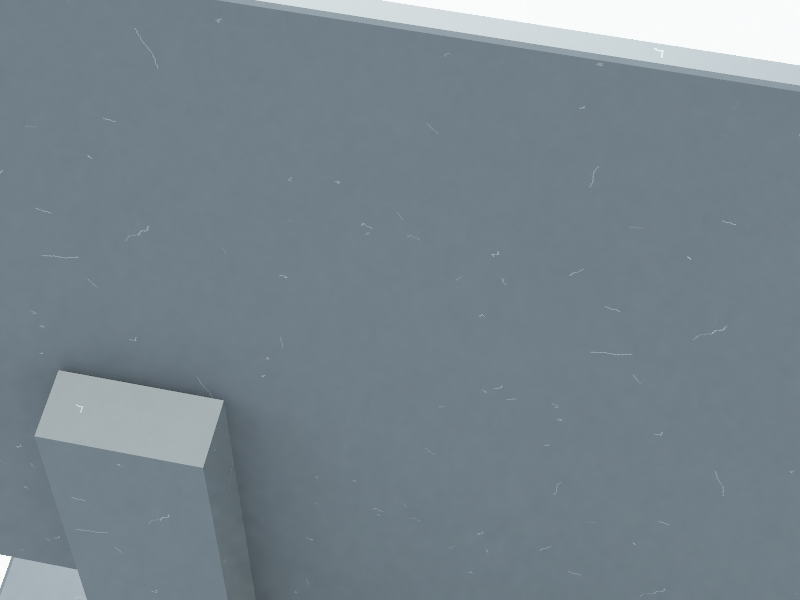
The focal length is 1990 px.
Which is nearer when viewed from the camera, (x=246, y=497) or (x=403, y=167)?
(x=403, y=167)

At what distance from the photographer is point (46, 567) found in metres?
0.90

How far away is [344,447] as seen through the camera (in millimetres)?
646

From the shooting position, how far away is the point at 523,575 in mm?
694

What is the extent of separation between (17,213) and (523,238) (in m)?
0.15

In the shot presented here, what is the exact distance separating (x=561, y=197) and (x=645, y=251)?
0.03 metres

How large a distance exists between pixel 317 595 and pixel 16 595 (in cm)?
20.6

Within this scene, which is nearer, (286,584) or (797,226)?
(797,226)

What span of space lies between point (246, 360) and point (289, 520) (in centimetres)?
10.3

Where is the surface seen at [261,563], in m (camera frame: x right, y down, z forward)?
(-0.051, 0.097, 0.731)

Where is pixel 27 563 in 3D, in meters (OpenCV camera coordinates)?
(-0.168, 0.119, 0.902)

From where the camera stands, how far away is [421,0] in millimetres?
1103

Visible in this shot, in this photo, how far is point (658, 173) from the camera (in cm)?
49.5

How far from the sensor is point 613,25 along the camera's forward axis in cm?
231.5

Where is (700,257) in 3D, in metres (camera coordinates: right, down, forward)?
(0.078, -0.011, 0.520)

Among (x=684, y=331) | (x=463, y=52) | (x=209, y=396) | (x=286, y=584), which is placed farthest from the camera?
(x=286, y=584)

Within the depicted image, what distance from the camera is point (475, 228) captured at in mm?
531

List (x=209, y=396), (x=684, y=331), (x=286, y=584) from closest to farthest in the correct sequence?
(x=684, y=331) → (x=209, y=396) → (x=286, y=584)

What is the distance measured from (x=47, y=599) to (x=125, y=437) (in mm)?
289

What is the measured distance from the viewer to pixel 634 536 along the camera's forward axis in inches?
25.71

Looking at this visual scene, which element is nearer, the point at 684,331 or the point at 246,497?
the point at 684,331

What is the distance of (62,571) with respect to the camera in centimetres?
89.9

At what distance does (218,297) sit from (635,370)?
12.4 centimetres
